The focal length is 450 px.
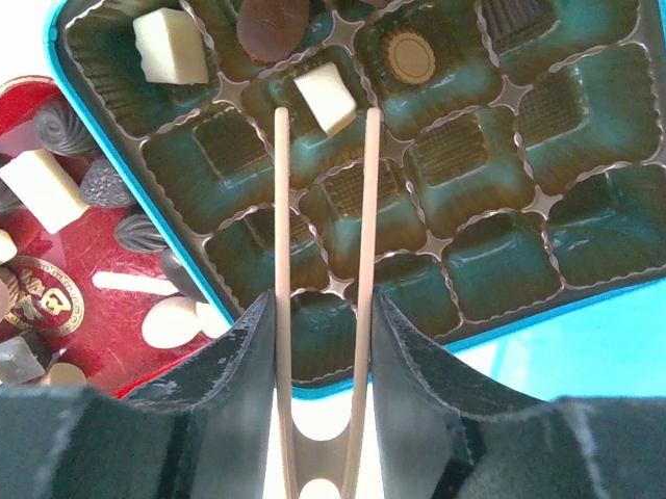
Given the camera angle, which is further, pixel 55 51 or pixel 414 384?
pixel 55 51

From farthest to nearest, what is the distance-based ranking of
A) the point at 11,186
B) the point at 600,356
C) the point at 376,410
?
the point at 600,356 > the point at 11,186 > the point at 376,410

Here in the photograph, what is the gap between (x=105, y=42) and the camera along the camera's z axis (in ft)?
0.523

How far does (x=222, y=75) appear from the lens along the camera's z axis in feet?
0.494

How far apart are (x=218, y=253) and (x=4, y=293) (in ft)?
0.452

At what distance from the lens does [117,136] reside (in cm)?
15.8

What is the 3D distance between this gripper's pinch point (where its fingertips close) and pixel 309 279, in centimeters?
4.8

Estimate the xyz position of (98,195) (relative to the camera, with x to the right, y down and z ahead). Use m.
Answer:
(-0.109, -0.025, 0.206)

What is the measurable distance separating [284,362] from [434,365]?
0.055 metres

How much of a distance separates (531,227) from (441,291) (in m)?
0.048

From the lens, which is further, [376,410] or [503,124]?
[503,124]

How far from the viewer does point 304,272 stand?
20.3 cm

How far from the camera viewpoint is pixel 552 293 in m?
0.184

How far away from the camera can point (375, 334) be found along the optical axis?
4.69 inches

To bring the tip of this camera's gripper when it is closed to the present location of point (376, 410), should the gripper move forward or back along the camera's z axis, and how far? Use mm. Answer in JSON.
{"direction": "back", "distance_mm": 35}

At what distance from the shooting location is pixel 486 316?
0.190 metres

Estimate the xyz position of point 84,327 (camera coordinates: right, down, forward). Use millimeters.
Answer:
(-147, 47, 263)

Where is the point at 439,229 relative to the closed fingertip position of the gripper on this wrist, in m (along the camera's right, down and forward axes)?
(0.045, -0.025, 0.027)

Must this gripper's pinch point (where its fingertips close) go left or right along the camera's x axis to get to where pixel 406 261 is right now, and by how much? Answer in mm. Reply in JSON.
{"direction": "right", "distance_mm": 39}

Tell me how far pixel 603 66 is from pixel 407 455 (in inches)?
6.49

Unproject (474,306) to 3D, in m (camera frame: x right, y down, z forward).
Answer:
(0.061, 0.024, 0.194)

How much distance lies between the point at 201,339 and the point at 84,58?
0.524 feet

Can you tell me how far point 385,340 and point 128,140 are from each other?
118 millimetres

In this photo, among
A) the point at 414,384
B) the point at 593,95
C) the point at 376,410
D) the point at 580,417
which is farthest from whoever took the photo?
the point at 593,95

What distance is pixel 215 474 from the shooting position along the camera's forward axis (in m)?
0.060

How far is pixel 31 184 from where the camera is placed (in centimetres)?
20.6
